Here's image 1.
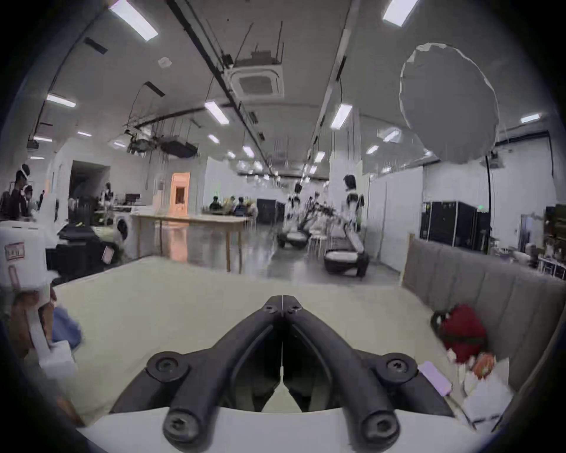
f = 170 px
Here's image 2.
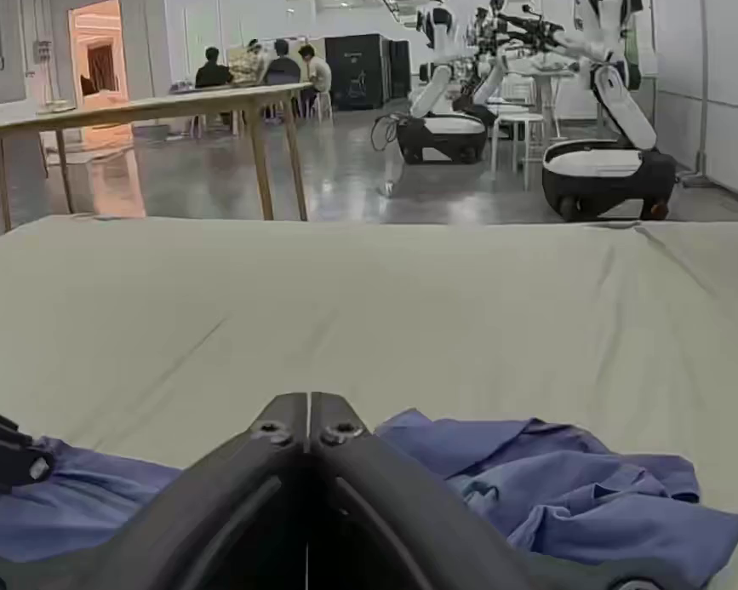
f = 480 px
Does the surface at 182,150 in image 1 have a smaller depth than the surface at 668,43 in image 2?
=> No.
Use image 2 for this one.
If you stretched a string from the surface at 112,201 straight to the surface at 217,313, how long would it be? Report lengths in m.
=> 3.37 metres.
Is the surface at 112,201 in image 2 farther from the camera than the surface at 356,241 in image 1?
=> Yes.
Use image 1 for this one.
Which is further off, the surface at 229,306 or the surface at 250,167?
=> The surface at 250,167.
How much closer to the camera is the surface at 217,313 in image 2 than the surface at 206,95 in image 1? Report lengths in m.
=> 3.77 metres.
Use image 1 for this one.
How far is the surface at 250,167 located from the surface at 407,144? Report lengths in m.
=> 8.60 metres.
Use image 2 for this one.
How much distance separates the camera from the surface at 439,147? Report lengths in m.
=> 3.59 metres.
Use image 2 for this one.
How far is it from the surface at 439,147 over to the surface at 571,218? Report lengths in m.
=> 1.55 metres.
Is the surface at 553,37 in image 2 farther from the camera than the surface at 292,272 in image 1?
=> No.
